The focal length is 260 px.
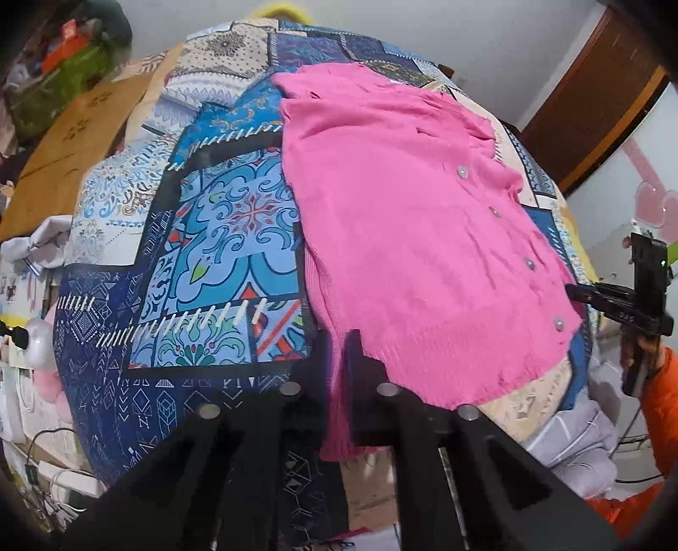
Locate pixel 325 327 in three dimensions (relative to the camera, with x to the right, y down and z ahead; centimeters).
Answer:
(-0.7, 2.6, 12.6)

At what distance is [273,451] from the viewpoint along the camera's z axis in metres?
0.052

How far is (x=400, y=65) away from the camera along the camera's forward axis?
1.301 ft

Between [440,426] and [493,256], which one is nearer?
[440,426]

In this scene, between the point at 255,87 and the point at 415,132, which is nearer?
the point at 415,132

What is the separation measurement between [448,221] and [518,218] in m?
0.132

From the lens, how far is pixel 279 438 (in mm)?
56

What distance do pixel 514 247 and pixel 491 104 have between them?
2.237 metres

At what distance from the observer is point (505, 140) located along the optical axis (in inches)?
14.48

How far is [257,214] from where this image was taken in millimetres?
165

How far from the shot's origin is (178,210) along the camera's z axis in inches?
8.32

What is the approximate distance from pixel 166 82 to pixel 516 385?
0.696 metres

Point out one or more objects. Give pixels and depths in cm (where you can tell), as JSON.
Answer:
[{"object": "wooden door", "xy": [593, 106]}, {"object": "pink cardigan", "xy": [415, 221], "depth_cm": 17.4}, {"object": "patchwork cover", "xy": [212, 237], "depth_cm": 16.2}]

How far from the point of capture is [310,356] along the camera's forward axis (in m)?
0.095

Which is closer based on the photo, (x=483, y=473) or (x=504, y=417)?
(x=483, y=473)

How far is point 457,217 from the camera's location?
18.8 cm

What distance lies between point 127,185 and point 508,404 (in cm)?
40.1

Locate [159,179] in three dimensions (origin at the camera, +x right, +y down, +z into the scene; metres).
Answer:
(-0.208, -0.108, 0.231)
